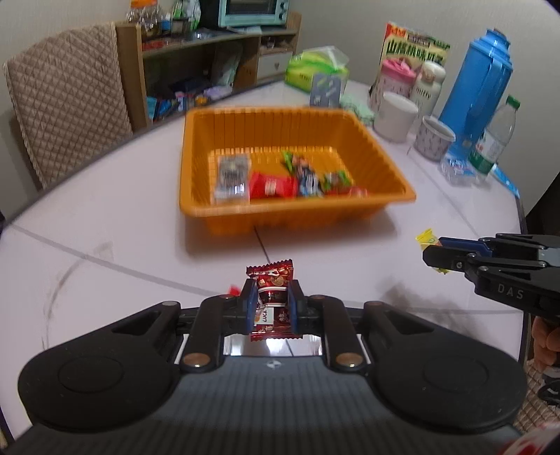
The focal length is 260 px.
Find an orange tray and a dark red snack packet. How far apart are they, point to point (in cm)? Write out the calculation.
Orange tray: pixel (331, 138), depth ≈ 43.1 cm
Dark red snack packet: pixel (263, 185), depth ≈ 32.8 cm
Gap across the image ≈ 15.1 cm
Depth gap = 43.1 - 32.8 = 10.3 cm
Total distance = √(gap across the image² + depth gap²) = √(15.1² + 10.3²) = 18.3 cm
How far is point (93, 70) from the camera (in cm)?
64.1
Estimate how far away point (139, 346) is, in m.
0.06
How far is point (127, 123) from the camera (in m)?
0.87
